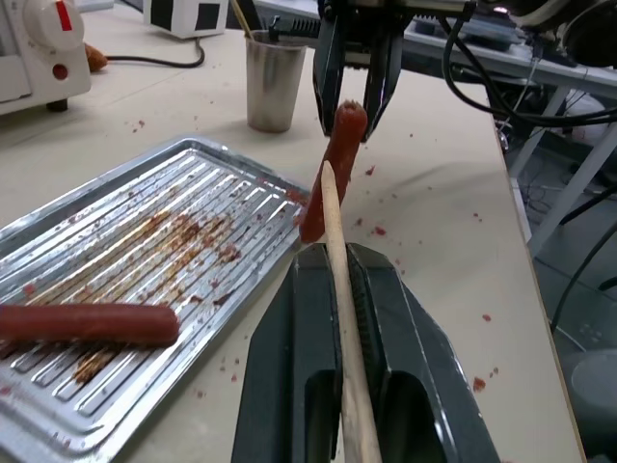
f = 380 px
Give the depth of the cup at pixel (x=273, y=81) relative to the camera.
0.367 m.
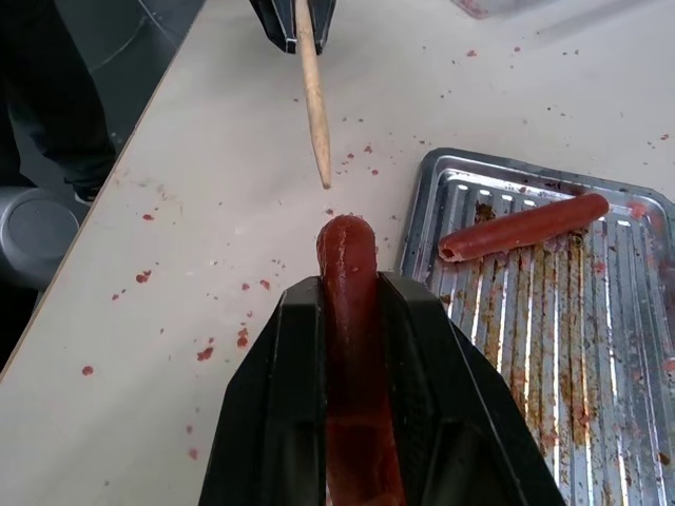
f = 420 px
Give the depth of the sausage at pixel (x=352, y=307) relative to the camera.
0.088 m.
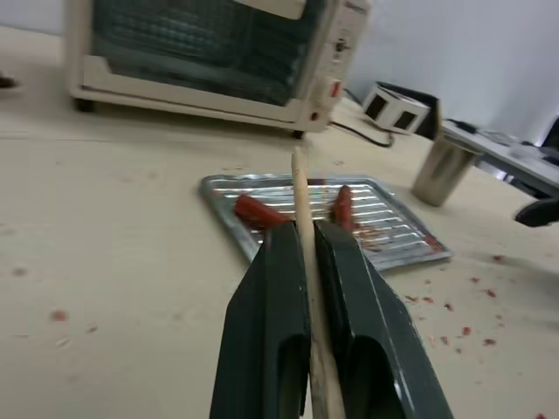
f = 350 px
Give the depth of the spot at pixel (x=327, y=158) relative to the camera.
0.485 m.
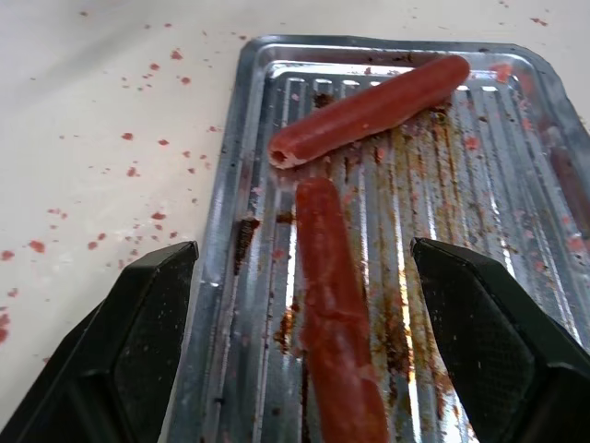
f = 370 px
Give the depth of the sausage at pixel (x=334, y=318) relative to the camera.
0.099 m.
